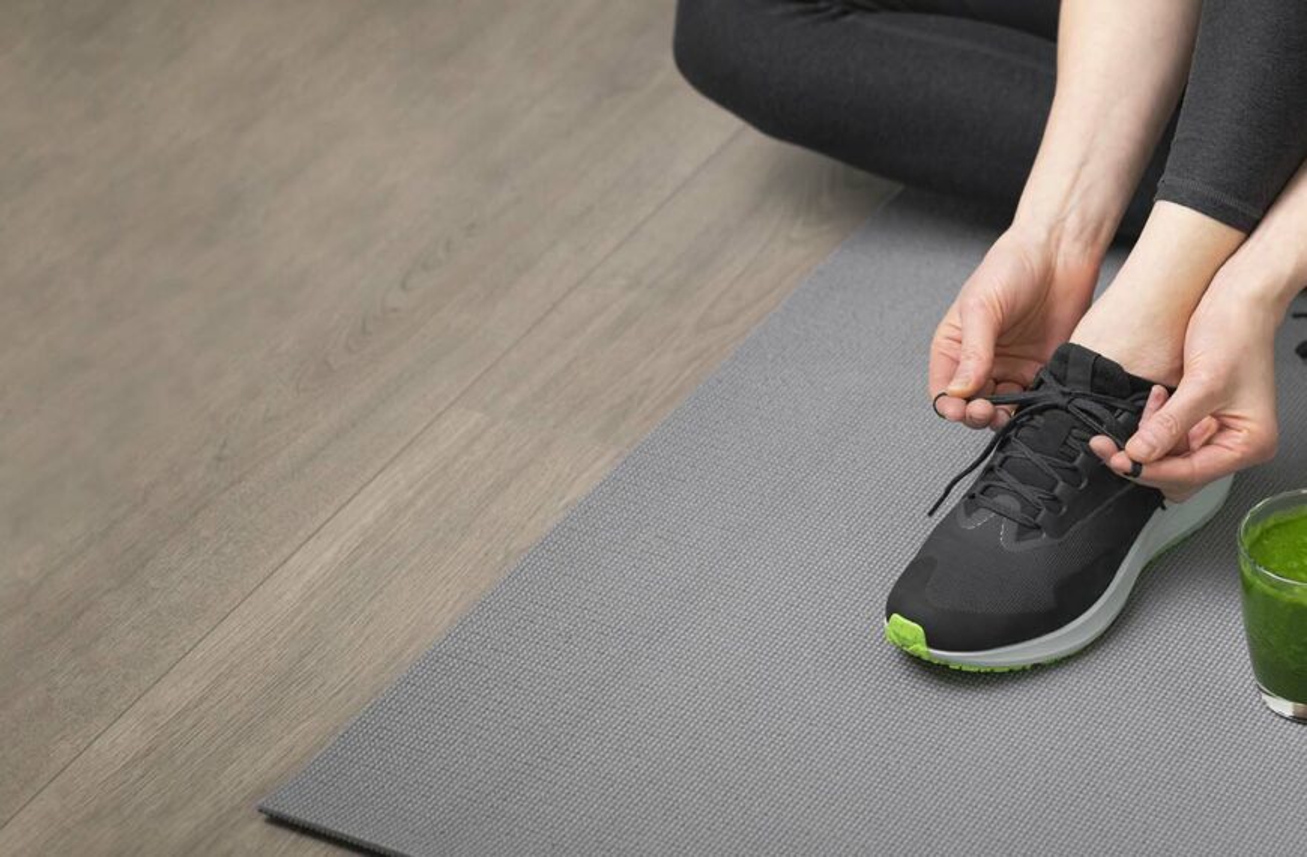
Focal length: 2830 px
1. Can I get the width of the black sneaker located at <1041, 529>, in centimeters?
About 11.7 centimeters, judging by the image.
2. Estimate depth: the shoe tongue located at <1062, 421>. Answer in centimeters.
Depth: 162.7 centimeters.
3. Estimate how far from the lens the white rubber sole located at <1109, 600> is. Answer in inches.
That's 64.1 inches.
